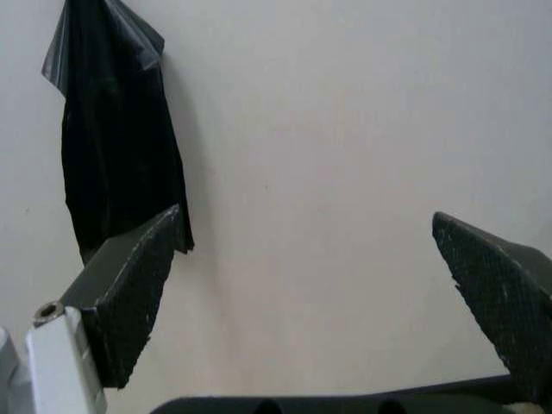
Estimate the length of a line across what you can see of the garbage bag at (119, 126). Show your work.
Real span: about 16.9 cm
Opposite edges: (62, 135), (170, 119)
Span in pixels = sqrt((170 - 62)^2 + (135 - 119)^2) = 109 px
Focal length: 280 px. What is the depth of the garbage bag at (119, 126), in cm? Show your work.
Depth = focal length * real span / span in pixels = 280 * 16.9 / 109 = 43.4 cm
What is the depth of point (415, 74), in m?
0.449
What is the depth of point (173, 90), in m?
0.489
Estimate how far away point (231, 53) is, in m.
0.464
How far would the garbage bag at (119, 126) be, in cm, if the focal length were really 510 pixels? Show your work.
Depth = focal length * real span / span in pixels = 510 * 16.9 / 109 = 79.1 cm
